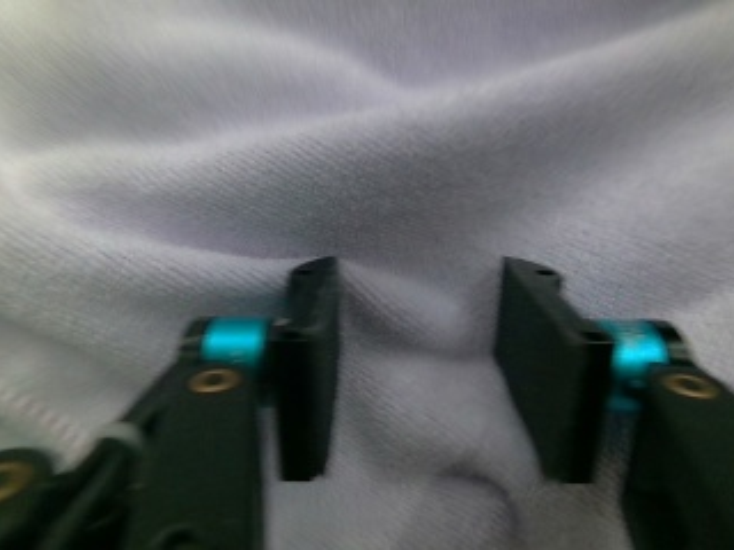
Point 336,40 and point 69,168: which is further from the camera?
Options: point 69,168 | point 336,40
point 336,40
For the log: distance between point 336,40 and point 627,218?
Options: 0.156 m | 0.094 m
0.094 m
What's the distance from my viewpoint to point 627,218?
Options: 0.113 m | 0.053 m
0.113 m
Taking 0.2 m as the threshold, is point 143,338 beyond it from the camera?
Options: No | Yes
No
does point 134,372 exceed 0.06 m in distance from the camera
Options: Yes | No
Yes
